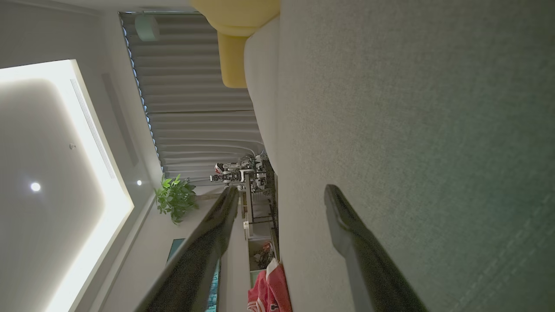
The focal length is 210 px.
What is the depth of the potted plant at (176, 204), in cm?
368.2
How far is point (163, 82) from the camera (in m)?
3.477
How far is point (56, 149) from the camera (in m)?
2.266
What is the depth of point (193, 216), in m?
3.728
